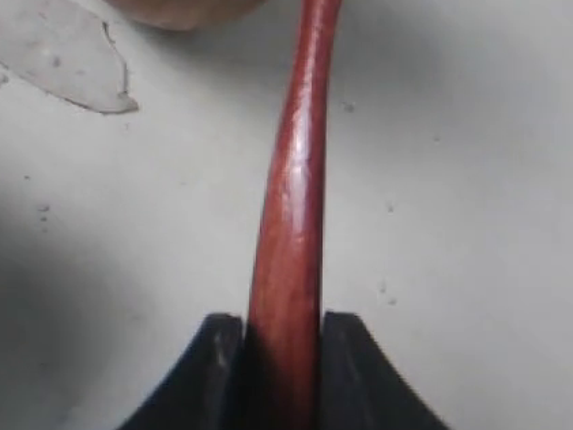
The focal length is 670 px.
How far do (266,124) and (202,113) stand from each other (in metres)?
0.022

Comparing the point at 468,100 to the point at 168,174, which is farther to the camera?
the point at 468,100

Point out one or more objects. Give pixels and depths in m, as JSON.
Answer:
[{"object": "spoon", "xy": [297, 157], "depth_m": 0.112}]

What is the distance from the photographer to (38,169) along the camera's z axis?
0.668 feet

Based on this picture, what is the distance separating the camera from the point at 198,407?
85 millimetres

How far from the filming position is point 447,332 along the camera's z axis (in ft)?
0.820

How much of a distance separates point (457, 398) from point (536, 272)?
0.190ft

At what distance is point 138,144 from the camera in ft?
0.701

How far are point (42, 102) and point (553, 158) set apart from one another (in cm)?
19.1

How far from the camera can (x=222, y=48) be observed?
0.223 meters

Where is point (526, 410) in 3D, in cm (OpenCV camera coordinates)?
(9.1, 7.4, 26.1)

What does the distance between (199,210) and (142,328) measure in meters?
0.041

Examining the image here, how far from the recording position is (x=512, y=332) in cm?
26.0

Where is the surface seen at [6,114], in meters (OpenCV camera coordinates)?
(-0.084, -0.030, 0.201)

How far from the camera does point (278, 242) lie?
0.111 metres

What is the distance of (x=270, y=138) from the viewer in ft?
0.748

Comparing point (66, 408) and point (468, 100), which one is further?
point (468, 100)

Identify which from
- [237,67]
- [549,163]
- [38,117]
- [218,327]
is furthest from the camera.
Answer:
[549,163]
